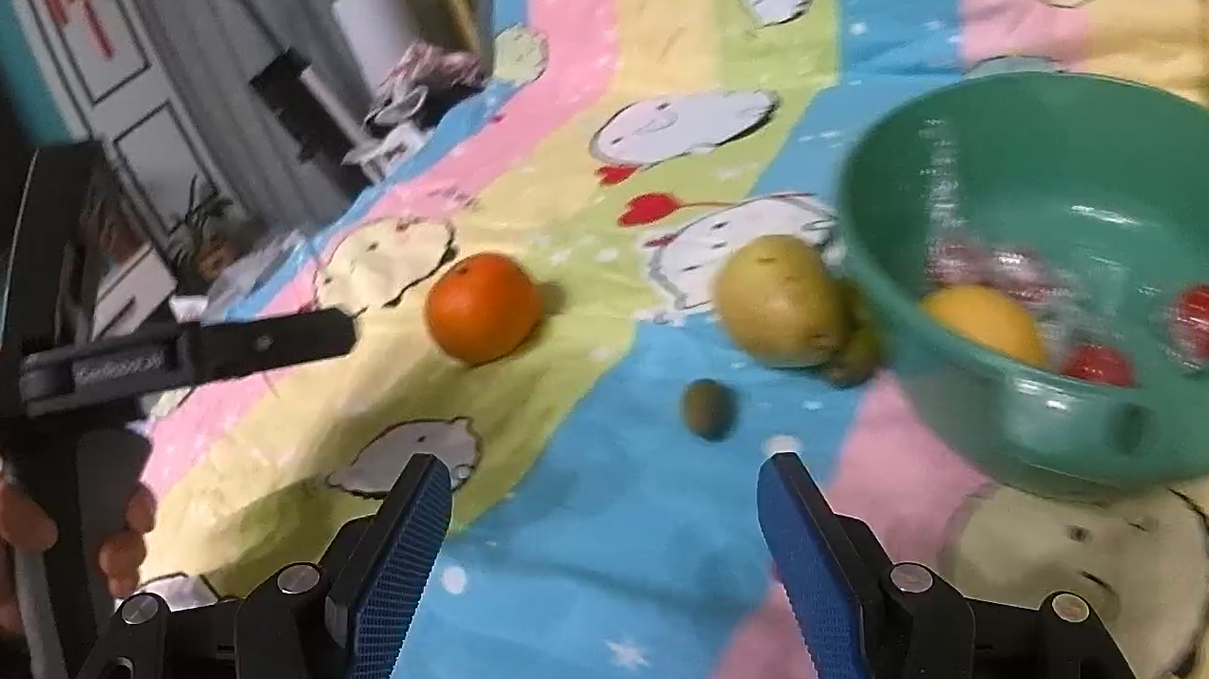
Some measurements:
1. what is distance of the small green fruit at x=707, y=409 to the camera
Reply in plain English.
Its depth is about 0.227 m.
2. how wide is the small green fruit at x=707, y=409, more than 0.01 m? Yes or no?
Yes.
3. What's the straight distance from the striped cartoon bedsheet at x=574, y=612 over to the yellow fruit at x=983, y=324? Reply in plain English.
It comes to 0.165 m.
